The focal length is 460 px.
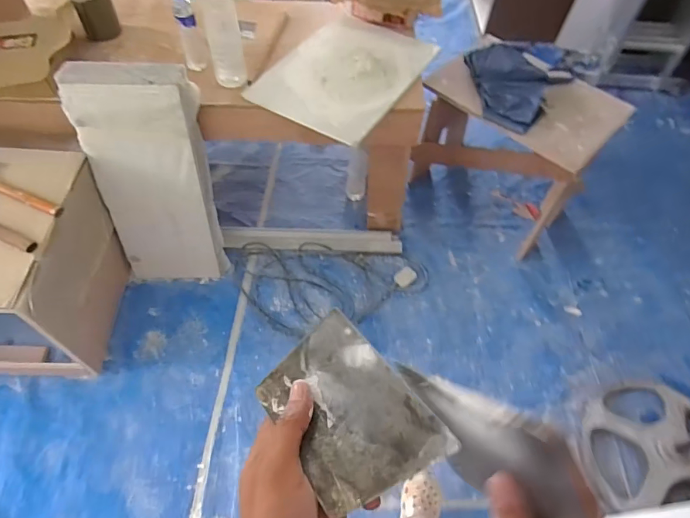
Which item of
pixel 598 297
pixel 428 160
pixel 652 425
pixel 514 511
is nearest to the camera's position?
pixel 514 511

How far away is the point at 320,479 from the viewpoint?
311 millimetres

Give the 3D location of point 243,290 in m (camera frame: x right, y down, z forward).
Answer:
(-0.380, 0.119, 1.717)

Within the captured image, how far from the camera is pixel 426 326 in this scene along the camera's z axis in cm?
166.8

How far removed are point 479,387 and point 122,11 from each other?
1838 mm

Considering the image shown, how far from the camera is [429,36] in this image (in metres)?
2.541

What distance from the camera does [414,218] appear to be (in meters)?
1.914

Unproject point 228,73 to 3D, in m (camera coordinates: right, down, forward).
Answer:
(-0.341, -0.543, 1.344)

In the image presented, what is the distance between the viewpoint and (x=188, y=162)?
138.9 cm

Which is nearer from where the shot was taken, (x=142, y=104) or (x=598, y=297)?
(x=142, y=104)

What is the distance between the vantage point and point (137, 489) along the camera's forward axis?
4.391 feet

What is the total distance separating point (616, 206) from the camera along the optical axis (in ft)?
6.988

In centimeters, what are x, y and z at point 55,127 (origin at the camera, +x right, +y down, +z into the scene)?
(-88.4, -40.2, 140.4)

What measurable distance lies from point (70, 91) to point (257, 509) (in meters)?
1.331

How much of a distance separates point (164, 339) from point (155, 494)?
49.2cm

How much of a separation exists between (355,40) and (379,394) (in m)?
1.437

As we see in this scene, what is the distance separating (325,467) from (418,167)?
183.0 centimetres

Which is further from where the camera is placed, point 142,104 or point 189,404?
point 189,404

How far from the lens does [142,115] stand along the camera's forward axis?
1.283 m

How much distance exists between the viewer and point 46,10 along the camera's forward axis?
166.2 cm

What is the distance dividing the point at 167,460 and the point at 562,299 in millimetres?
1489

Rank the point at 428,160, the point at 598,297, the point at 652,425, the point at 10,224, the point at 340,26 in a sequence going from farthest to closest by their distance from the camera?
the point at 428,160
the point at 598,297
the point at 340,26
the point at 652,425
the point at 10,224

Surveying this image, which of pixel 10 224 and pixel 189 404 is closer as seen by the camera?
pixel 10 224
